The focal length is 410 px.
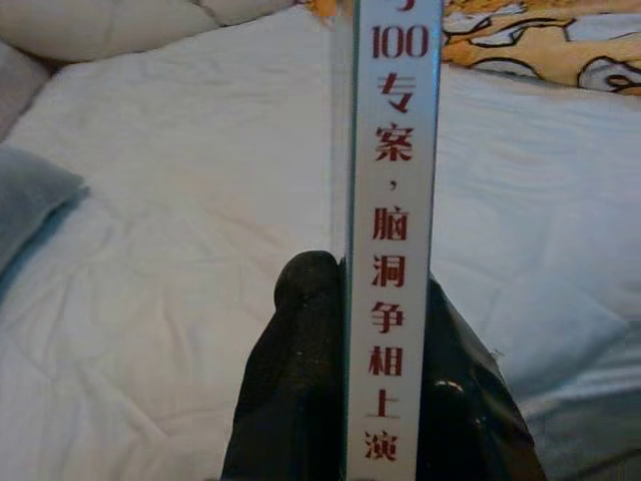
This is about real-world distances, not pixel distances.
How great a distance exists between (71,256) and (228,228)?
0.494 feet

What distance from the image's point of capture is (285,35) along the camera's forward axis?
89.6cm

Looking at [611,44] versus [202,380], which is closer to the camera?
[202,380]

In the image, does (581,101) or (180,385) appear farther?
(581,101)

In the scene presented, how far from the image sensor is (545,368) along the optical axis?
32.7cm

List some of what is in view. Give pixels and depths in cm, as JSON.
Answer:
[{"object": "thin book", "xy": [390, 251], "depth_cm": 6.0}]

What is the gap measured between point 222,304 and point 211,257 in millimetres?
59

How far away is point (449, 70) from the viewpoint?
0.654m

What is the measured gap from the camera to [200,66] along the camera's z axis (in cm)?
81.7

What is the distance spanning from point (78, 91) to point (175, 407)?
0.755 metres

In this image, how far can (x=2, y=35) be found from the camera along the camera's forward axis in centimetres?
87.5

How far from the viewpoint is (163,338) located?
0.311 metres

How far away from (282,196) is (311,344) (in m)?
0.376

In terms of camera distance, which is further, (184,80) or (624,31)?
(184,80)

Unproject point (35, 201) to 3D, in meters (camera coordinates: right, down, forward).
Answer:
(-0.326, -0.052, 0.456)

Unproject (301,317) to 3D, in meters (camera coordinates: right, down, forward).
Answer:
(-0.004, 0.012, 0.070)

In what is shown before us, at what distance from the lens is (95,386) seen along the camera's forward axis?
0.292 metres

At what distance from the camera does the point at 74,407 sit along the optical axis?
0.934 ft
